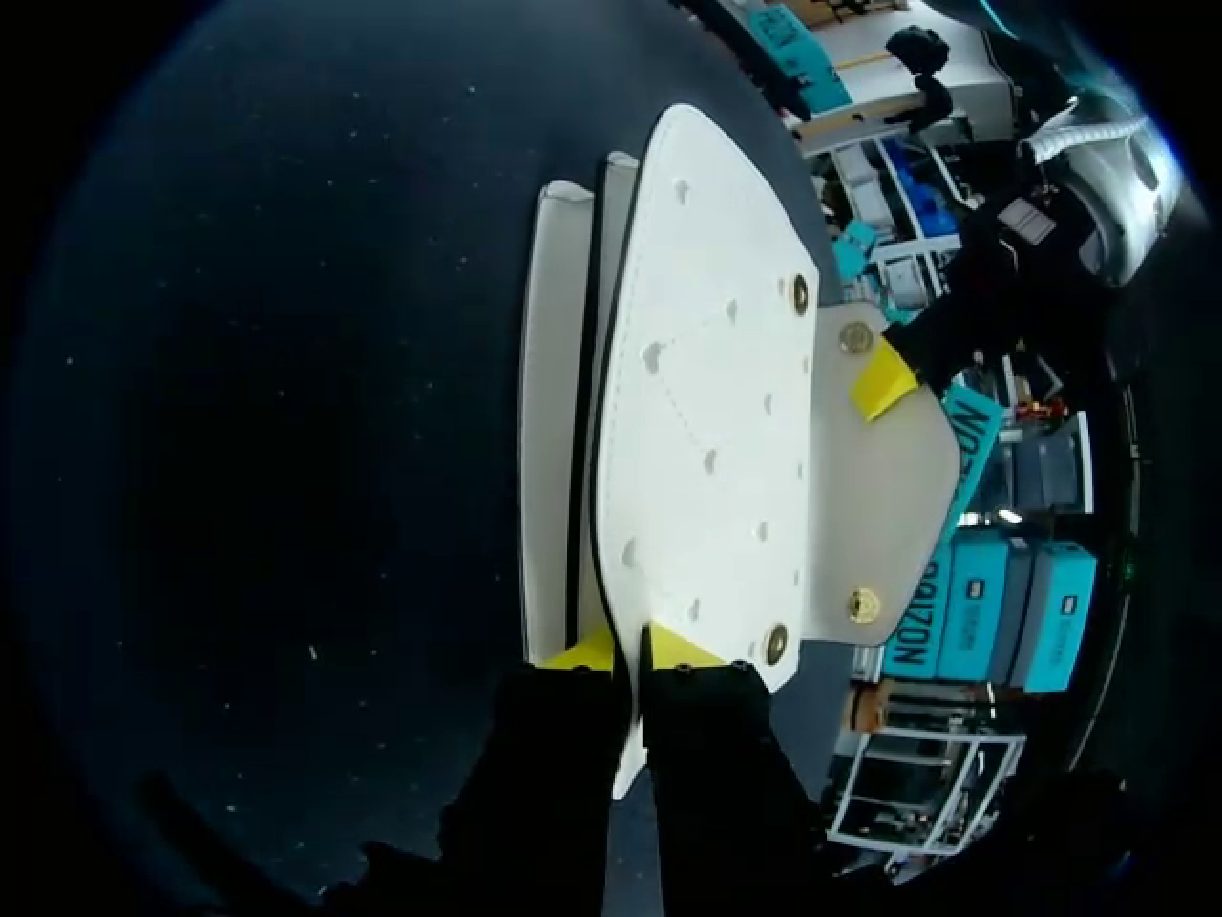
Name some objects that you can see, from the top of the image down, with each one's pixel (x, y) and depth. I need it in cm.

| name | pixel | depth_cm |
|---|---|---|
| teal cardboard box | [976, 419] | 64.1 |
| teal cardboard box | [913, 650] | 75.4 |

